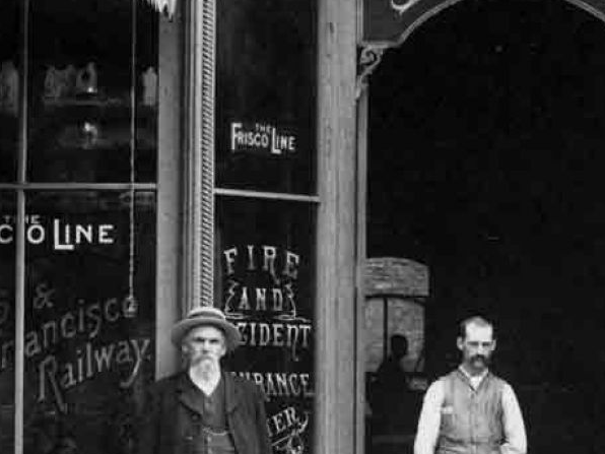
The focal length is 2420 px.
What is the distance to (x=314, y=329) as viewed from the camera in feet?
41.1

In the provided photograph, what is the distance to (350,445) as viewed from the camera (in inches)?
495

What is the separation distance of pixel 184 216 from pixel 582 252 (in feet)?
21.6

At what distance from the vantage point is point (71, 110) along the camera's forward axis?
40.0ft

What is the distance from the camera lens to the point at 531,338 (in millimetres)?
18262

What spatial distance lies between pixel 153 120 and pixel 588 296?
664 cm

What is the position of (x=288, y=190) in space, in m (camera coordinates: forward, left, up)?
(12.47, 0.07, 0.19)

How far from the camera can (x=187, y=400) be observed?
1117 cm

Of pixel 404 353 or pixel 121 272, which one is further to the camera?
pixel 404 353

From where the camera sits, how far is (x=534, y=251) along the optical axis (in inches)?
718

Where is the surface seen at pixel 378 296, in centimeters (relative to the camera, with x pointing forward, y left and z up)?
(1892, -59, -54)

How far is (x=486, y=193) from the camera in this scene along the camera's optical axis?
1829 cm

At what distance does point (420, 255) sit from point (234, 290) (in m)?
6.37

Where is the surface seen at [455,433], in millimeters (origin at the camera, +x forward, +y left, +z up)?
(11990, -757, -1024)

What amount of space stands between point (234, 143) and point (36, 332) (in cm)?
136

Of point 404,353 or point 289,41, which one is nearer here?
point 289,41

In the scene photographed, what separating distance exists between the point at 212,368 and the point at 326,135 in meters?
1.79

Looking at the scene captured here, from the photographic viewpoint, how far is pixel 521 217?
59.8ft

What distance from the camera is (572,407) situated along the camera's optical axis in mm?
17957

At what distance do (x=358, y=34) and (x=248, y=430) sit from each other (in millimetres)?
2591
